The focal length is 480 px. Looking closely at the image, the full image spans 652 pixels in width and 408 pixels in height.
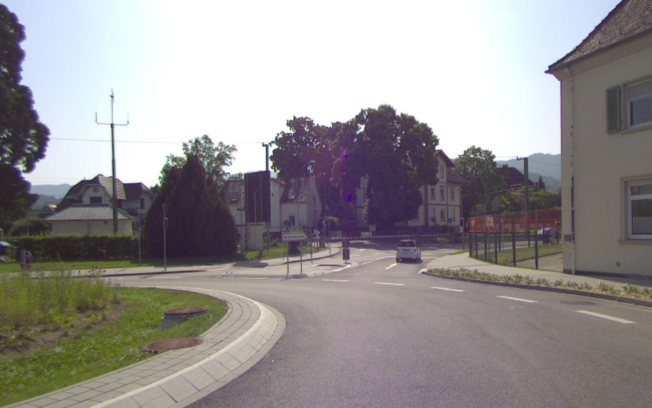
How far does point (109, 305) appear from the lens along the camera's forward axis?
9836mm

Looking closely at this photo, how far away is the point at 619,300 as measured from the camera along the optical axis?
1044 cm

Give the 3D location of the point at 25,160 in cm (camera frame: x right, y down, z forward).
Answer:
(-2261, -310, 3767)

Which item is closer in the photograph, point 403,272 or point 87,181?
point 403,272

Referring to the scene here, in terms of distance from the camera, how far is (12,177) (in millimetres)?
33436

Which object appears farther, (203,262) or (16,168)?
(16,168)

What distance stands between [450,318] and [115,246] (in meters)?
31.5

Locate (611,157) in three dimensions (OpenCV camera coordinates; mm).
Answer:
(11190, -1759, 18189)

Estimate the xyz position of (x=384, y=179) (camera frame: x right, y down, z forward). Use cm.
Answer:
(824, -318, 6621)

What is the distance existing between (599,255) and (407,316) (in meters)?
14.0

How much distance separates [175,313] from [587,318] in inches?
290

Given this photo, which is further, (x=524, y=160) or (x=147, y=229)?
(x=524, y=160)

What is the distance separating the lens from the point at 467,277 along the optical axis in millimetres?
16648

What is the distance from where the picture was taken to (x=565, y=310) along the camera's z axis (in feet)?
30.3

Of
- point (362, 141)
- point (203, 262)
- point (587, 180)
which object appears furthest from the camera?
point (362, 141)

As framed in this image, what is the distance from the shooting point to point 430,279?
52.7ft

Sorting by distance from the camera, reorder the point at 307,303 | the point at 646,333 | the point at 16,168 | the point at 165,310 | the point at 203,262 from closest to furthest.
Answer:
the point at 646,333
the point at 165,310
the point at 307,303
the point at 203,262
the point at 16,168

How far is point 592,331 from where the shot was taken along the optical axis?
23.4ft

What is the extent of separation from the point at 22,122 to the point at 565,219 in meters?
35.4

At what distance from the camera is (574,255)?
19.7 m

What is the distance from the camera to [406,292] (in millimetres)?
12418

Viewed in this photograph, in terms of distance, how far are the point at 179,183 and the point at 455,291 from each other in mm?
28495

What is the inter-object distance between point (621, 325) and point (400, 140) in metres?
60.2
